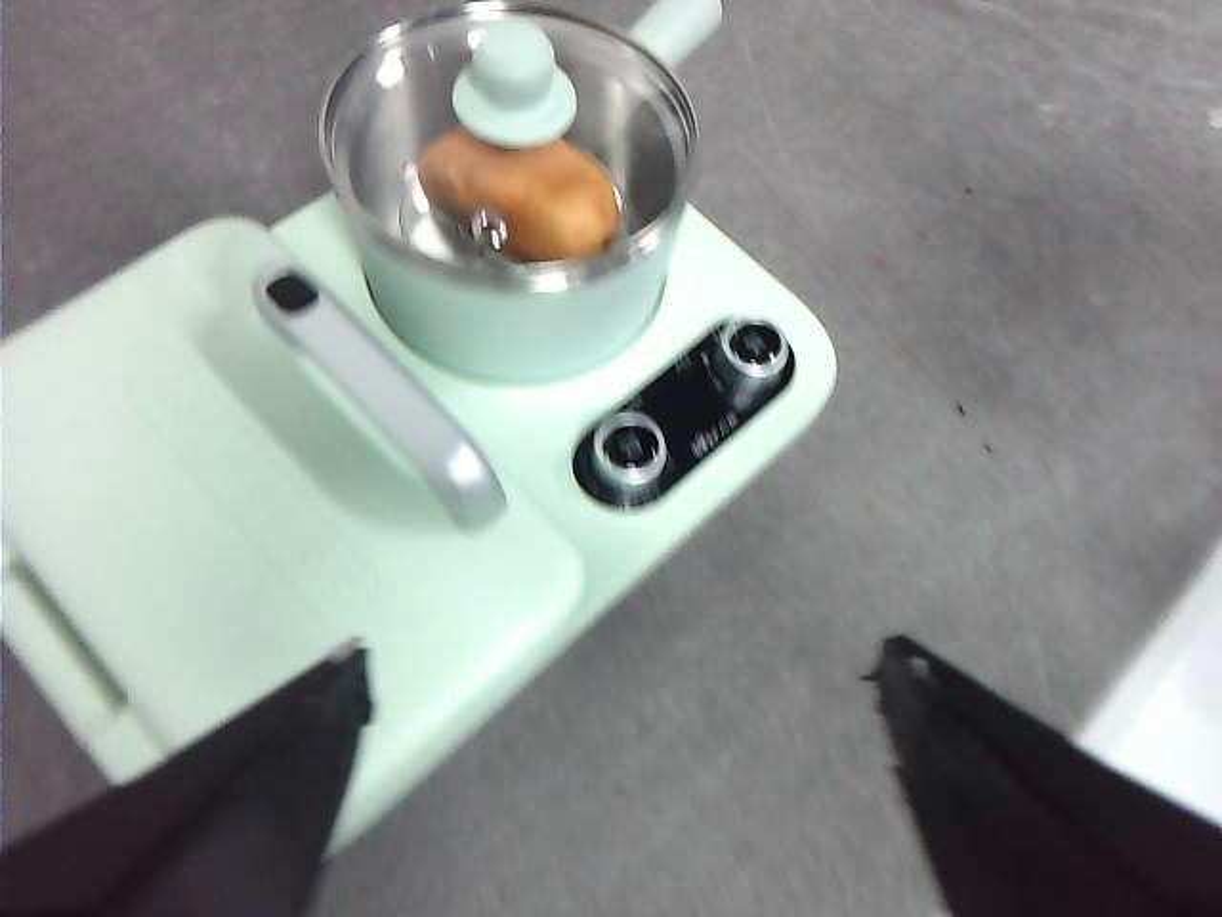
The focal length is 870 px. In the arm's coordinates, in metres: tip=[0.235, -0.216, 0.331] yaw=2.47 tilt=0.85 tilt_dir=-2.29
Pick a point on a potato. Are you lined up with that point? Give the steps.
Potato: at (520, 195)
Going straight down, the gripper lands at: (592, 843)
Offset right in the image: about -0.037 m
Offset up in the image: about 0.245 m
Image right, in the arm's axes = (cos(yaw), sin(yaw)) = (cos(2.47), sin(2.47)) = (-0.783, 0.622)
Image up, in the arm's axes = (-sin(yaw), cos(yaw)) = (-0.622, -0.783)
Move = offset right * image right + offset up * image up = -0.037 * (-0.783, 0.622) + 0.245 * (-0.622, -0.783) = (-0.123, -0.215) m
Target = tip + move = (0.235, -0.216) + (-0.123, -0.215) = (0.112, -0.431) m
Length of the move = sqrt((-0.123)^2 + (-0.215)^2) = 0.248 m
Lined up (within 0.02 m)? 0.248 >= 0.02, so no
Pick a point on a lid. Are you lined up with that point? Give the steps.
Lid: at (508, 119)
Going straight down, the gripper lands at: (592, 843)
Offset right in the image: about -0.041 m
Offset up in the image: about 0.256 m
Image right, in the arm's axes = (cos(yaw), sin(yaw)) = (cos(2.47), sin(2.47)) = (-0.783, 0.622)
Image up, in the arm's axes = (-sin(yaw), cos(yaw)) = (-0.622, -0.783)
Move = offset right * image right + offset up * image up = -0.041 * (-0.783, 0.622) + 0.256 * (-0.622, -0.783) = (-0.127, -0.226) m
Target = tip + move = (0.235, -0.216) + (-0.127, -0.226) = (0.108, -0.442) m
Length of the move = sqrt((-0.127)^2 + (-0.226)^2) = 0.259 m
Lined up (within 0.02 m)? 0.259 >= 0.02, so no
